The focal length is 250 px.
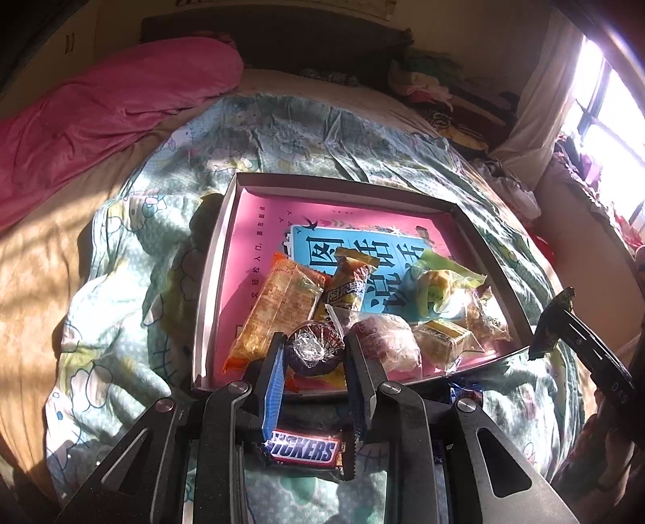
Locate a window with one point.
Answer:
(613, 133)

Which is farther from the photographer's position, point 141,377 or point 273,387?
point 141,377

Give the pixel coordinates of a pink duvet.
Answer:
(100, 113)

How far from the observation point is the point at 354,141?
0.466 m

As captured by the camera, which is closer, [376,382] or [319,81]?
[376,382]

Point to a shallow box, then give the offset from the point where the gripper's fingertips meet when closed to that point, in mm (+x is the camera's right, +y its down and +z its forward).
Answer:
[339, 184], offset (26, -143, 149)

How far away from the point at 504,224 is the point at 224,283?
513 millimetres

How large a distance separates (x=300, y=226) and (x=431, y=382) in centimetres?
18.9

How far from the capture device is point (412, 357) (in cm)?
14.4

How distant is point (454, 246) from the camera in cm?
28.6

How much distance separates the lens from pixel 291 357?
0.349 ft

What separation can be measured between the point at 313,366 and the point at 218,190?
0.235m

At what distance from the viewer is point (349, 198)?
293 mm

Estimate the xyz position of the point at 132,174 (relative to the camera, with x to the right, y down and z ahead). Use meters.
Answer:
(-0.265, -0.146, 0.262)

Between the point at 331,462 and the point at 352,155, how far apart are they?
0.456 m

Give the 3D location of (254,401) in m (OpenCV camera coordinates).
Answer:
(-0.020, 0.040, 0.071)

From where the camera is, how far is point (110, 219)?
7.39 inches

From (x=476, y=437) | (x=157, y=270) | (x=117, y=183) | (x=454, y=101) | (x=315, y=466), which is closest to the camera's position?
(x=476, y=437)

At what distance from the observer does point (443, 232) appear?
298 millimetres

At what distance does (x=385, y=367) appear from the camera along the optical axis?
13.7cm
